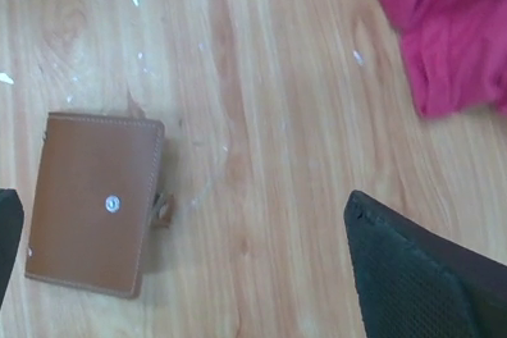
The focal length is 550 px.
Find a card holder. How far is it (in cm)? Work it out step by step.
Pixel: (96, 193)
Endpoints: (87, 288), (115, 117)
Size in the image = sqrt((115 - 87)^2 + (288 - 117)^2) = 173 px
Real size ≈ 10.2 cm
Depth = focal length * real size / size in the image = 550 * 10.2 / 173 = 32.4 cm
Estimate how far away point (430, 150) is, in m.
0.357
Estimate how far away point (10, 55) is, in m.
0.366
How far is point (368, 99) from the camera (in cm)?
36.0
